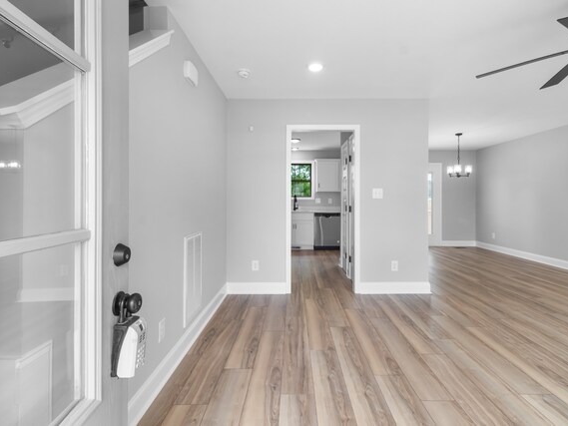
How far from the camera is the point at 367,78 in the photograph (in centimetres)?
310

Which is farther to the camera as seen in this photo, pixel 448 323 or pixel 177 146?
pixel 448 323

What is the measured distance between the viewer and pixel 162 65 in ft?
6.06

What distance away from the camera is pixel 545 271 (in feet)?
15.7

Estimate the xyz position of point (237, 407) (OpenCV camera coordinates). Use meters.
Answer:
(-0.25, 1.03, 1.62)

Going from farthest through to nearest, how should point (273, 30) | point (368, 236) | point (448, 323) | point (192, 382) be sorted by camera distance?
point (368, 236) → point (448, 323) → point (273, 30) → point (192, 382)

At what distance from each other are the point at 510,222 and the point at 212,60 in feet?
21.7

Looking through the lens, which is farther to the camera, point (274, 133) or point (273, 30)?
point (274, 133)

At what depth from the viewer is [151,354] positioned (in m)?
1.68

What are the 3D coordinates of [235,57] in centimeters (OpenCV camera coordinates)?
(-43, -136, 269)

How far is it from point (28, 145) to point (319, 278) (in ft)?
13.4

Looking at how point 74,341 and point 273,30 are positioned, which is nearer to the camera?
point 74,341

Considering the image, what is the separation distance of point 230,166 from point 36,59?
10.3 ft

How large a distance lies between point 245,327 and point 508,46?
3.24 m

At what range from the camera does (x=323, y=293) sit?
3658 millimetres

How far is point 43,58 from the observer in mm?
575

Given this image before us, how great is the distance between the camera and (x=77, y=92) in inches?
25.0

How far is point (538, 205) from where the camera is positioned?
18.3 feet

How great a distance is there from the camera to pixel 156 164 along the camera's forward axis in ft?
5.79

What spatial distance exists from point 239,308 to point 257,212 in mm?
1141

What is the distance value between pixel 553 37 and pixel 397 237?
2.23 meters

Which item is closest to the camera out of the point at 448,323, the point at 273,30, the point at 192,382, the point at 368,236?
the point at 192,382

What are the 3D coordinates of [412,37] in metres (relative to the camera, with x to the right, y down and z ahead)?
(1.00, -1.36, 2.37)
